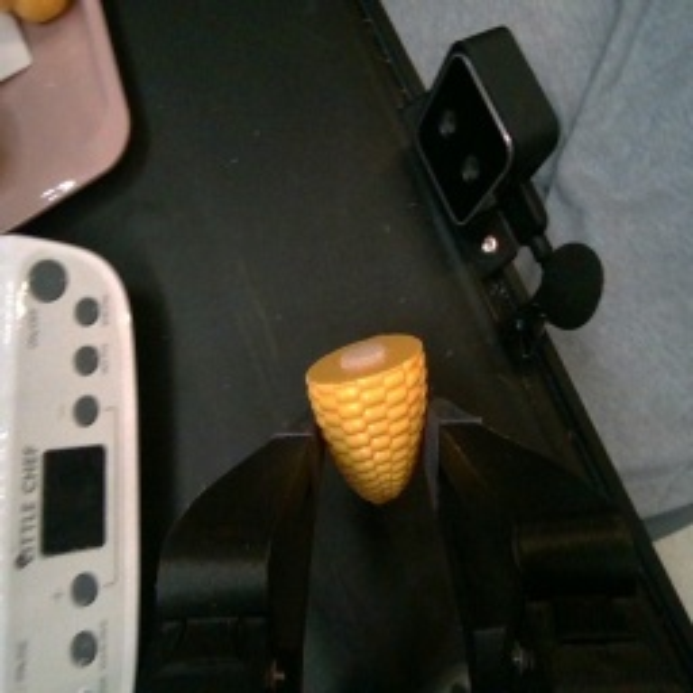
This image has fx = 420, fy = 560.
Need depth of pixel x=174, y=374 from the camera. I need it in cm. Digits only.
18.7

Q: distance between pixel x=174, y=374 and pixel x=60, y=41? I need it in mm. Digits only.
140

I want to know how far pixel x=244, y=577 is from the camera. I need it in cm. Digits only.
7.2

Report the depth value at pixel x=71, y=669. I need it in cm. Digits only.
14.6

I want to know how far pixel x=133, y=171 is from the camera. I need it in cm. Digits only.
19.9

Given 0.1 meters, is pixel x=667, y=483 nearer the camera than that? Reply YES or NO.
NO

